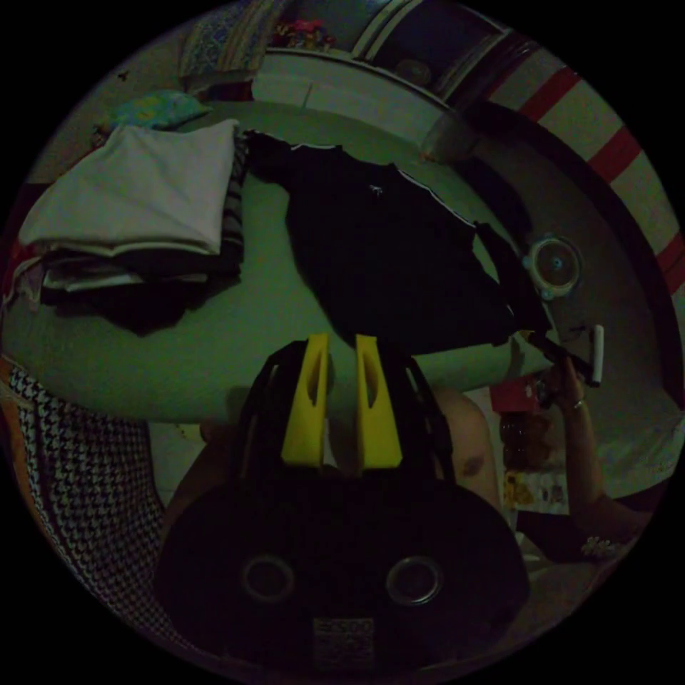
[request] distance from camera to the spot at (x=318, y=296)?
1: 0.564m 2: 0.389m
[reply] 2
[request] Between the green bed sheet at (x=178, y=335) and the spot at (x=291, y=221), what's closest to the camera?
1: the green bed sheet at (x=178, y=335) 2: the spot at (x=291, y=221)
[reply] 1
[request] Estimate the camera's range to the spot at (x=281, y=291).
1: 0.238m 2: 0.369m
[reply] 2
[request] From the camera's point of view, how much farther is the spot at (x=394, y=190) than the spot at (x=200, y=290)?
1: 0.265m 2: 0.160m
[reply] 1
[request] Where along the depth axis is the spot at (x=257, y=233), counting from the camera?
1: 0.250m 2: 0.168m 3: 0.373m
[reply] 3
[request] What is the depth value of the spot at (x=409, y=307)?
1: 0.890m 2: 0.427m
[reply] 2
